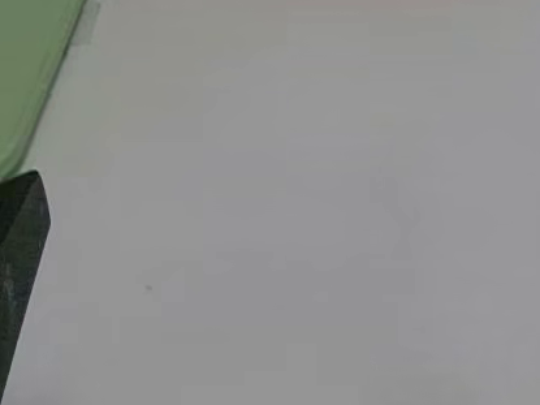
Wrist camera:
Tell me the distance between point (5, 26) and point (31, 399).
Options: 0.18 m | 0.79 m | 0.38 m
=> 0.18 m
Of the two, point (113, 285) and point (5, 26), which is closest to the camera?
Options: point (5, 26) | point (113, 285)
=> point (113, 285)
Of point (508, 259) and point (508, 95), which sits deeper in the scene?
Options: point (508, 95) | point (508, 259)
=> point (508, 95)
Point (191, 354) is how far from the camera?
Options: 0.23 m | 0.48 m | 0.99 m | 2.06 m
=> 0.23 m
